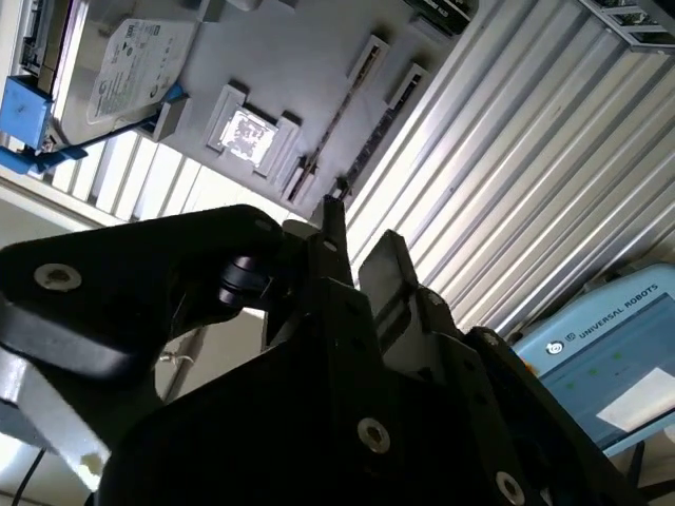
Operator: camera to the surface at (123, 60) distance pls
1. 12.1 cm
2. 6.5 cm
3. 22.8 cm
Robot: 3
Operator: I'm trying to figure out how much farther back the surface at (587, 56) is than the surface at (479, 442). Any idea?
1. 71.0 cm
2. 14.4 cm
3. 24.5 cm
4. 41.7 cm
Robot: 3
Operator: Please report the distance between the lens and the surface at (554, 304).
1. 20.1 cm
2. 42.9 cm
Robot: 2
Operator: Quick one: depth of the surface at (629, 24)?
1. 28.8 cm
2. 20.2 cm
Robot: 1
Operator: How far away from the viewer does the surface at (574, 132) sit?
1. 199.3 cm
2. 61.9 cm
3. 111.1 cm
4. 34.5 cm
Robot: 4
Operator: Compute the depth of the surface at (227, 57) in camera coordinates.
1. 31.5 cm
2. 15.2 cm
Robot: 1
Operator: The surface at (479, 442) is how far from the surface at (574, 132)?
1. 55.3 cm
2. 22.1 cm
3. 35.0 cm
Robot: 3
